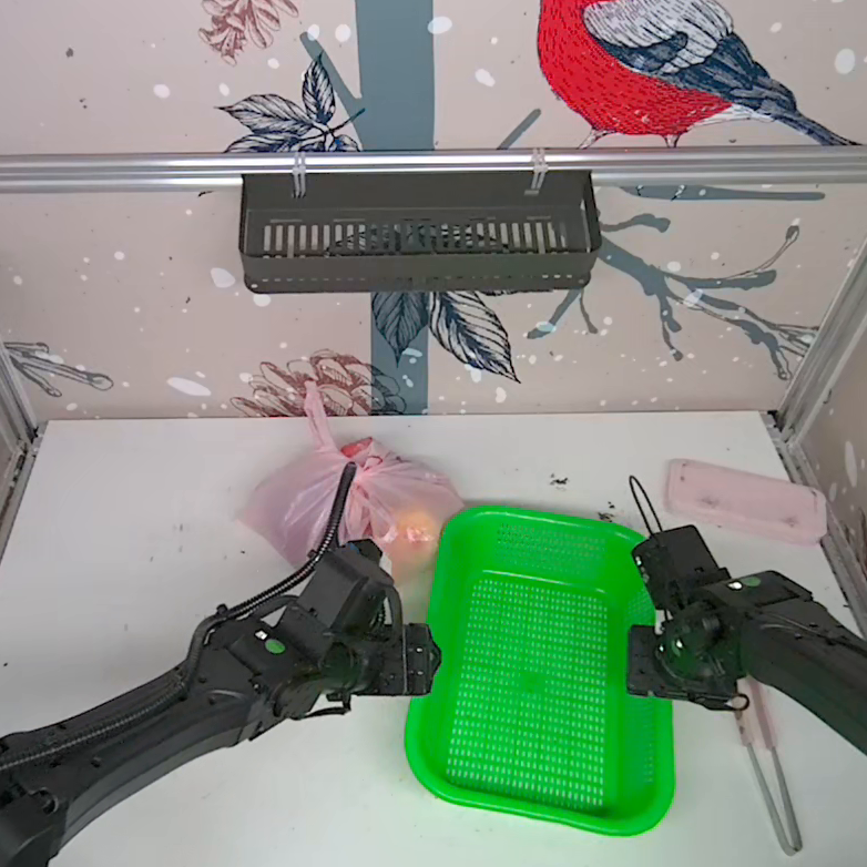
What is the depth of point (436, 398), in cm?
127.5
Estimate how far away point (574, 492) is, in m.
1.186
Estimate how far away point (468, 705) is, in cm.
94.0
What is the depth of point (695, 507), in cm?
112.8
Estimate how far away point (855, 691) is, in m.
0.530
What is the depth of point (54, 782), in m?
0.456
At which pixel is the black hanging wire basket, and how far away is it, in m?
(299, 232), 0.974 m
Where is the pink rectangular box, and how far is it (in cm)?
(764, 503), 110.6 cm
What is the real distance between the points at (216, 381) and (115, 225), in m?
0.289
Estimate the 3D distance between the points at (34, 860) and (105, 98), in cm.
82.9
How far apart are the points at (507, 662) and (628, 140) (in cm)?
64.6
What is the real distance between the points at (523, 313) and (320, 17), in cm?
47.7
